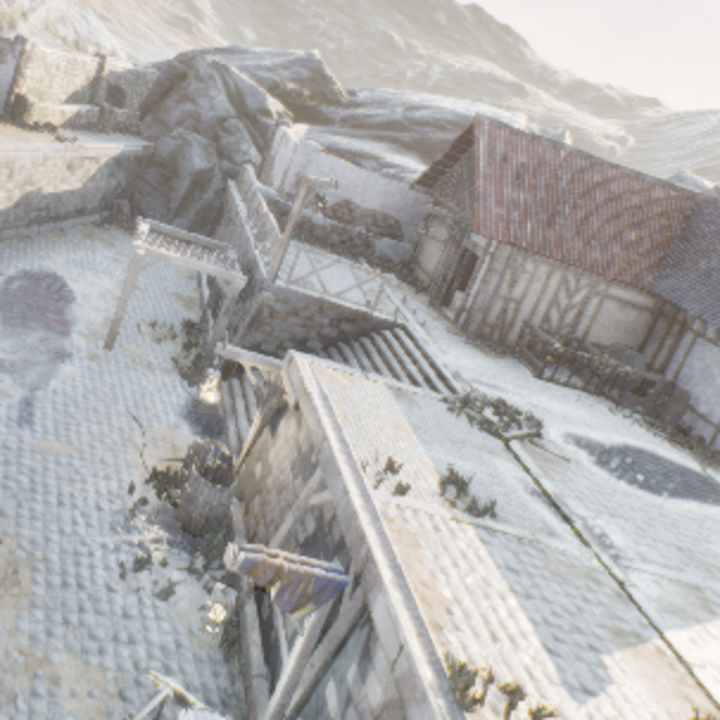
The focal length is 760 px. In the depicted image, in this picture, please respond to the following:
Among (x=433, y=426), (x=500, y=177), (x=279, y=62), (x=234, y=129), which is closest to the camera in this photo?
(x=433, y=426)

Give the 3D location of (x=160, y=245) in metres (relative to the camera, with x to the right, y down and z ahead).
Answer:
(-5.48, -3.12, 20.11)

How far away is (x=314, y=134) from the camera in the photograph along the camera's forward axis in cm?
3788

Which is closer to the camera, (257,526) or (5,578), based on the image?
(5,578)

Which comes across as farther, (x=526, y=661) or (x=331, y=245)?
(x=331, y=245)

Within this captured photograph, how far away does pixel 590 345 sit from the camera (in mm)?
22806

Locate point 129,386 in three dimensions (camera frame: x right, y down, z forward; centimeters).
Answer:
(-585, 62, 1901)

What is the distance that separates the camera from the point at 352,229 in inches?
1064

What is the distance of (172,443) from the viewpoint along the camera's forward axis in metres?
17.5

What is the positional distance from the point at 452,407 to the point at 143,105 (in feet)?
85.0

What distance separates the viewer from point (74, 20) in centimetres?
3765

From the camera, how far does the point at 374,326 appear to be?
847 inches

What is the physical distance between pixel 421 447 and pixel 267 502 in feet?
9.88

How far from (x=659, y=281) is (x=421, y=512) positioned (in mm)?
14127

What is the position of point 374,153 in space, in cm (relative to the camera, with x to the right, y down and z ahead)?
(64, -988, 3557)

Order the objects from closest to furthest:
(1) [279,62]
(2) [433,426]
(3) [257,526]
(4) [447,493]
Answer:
(4) [447,493], (3) [257,526], (2) [433,426], (1) [279,62]

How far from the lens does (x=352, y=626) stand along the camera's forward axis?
10.8m

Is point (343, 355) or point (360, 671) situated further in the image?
point (343, 355)

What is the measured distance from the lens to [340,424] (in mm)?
13753

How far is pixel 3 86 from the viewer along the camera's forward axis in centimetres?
2557

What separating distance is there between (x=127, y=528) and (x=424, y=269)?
587 inches

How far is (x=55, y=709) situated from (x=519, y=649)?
5.93m

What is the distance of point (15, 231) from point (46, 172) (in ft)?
7.78
